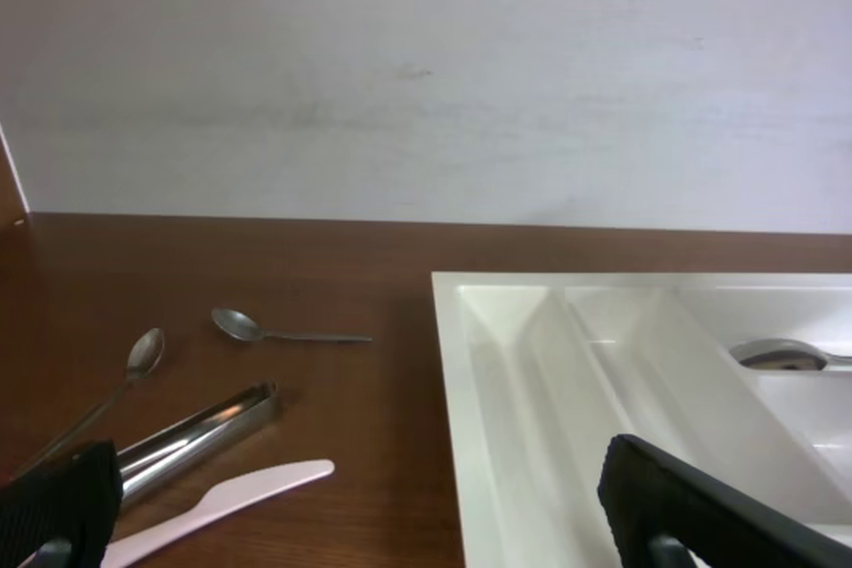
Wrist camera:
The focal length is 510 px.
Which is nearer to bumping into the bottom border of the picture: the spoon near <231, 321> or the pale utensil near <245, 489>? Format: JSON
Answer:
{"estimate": "the pale utensil"}
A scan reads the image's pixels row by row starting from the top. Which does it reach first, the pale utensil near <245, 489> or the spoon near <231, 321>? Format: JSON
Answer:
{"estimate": "the spoon"}
